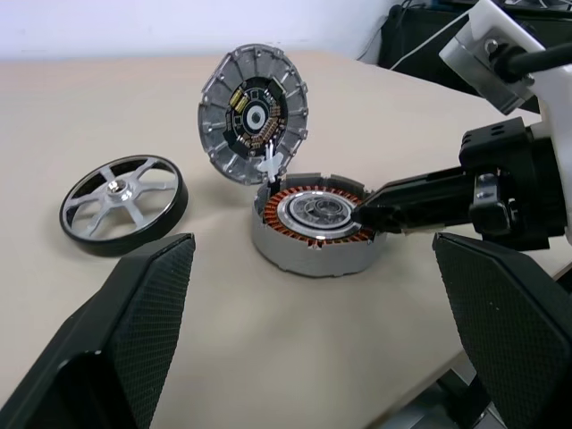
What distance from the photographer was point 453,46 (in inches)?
5.67

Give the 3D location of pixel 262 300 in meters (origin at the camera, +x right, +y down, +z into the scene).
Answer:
(-0.012, 0.049, 0.201)

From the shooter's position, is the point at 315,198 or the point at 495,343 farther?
the point at 315,198

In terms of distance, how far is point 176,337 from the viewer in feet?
0.29

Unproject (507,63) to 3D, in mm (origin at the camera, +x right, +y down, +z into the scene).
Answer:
(81, -56, 125)

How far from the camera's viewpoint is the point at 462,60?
0.472 feet

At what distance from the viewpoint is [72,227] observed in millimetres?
232

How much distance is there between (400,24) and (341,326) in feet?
3.54

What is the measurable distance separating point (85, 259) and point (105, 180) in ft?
0.21

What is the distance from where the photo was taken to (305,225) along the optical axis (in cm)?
22.7

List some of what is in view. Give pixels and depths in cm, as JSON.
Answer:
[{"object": "grey lid", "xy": [255, 116], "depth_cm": 24.0}]

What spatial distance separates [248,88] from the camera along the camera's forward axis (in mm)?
229

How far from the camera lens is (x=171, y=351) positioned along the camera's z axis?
0.08m

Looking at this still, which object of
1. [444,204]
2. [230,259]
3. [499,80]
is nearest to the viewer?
[499,80]

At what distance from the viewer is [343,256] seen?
0.21 meters

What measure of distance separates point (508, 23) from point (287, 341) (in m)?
0.17

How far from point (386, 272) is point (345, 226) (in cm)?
4.1

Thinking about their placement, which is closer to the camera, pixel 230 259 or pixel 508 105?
pixel 508 105
